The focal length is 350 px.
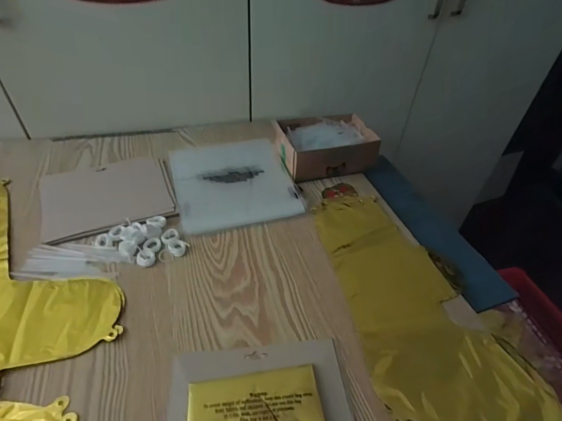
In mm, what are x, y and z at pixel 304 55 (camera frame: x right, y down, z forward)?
(68, -447, 995)

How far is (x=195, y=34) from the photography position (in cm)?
69.0

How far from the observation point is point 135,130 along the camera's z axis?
760 mm

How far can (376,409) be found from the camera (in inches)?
15.07

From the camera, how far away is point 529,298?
2.835ft

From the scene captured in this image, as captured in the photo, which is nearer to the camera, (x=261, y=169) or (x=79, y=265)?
(x=79, y=265)

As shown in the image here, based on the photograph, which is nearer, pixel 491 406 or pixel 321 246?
pixel 491 406

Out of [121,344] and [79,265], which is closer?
[121,344]

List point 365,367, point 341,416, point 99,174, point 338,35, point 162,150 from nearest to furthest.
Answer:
point 341,416
point 365,367
point 99,174
point 162,150
point 338,35

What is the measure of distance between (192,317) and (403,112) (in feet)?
2.717

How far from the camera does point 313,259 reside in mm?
538

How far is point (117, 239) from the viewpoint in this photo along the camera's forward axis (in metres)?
0.539

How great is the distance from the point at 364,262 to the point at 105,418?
1.236 ft

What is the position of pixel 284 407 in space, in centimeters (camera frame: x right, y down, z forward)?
(0.5, 21.1, 36.9)

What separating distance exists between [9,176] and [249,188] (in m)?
0.433

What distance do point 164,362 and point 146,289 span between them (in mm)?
112

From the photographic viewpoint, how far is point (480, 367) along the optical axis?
0.416m

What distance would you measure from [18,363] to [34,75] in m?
0.517

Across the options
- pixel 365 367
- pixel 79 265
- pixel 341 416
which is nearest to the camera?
pixel 341 416

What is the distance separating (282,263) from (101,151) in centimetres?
46.1

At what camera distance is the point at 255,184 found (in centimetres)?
65.1

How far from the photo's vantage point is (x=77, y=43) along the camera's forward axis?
0.642 metres

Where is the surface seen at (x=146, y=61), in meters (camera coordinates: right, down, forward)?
(-0.264, -0.294, 0.690)
